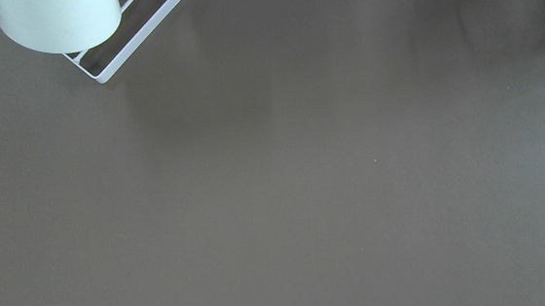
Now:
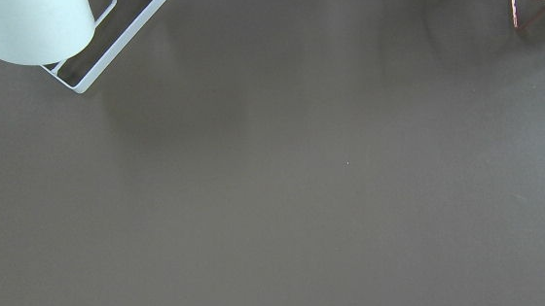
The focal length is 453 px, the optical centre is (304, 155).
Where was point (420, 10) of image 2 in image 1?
[454, 3]
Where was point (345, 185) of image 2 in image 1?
[373, 183]
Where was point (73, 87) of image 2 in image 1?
[95, 77]
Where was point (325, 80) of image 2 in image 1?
[354, 74]
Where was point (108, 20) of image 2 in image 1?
[132, 8]
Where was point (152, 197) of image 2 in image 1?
[175, 191]
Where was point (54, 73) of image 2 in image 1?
[76, 62]
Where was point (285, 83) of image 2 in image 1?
[313, 76]
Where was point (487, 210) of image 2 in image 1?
[519, 212]
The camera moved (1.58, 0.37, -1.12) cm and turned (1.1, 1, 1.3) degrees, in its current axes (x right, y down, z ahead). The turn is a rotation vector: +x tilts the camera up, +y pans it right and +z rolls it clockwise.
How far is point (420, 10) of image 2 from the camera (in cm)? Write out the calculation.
Same point in image 1: (454, 3)
Lens distortion: small
With the camera's turn undone = (454, 3) rotated by (-1.1, -1, -1.3) degrees = (441, 10)
Parallax in x = 441 - 420 = 21 px
Pixels from centre = 441 - 304 = 137 px
Depth = (focal length · move right - pixels from centre · move ahead) / parallax = (453 · 1.58 - 137 · (-1.12)) / 21 = (715.74 - (-153.44)) / 21 = 869.18 / 21 = 41.4 cm
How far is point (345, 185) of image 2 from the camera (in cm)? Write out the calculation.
Same point in image 1: (373, 183)
Lens distortion: small
With the camera's turn undone = (373, 183) rotated by (-1.1, -1, -1.3) degrees = (366, 190)
Parallax in x = 366 - 345 = 21 px
Pixels from centre = 366 - 304 = 62 px
Depth = (focal length · move right - pixels from centre · move ahead) / parallax = (453 · 1.58 - 62 · (-1.12)) / 21 = (715.74 - (-69.44)) / 21 = 785.18 / 21 = 37.4 cm
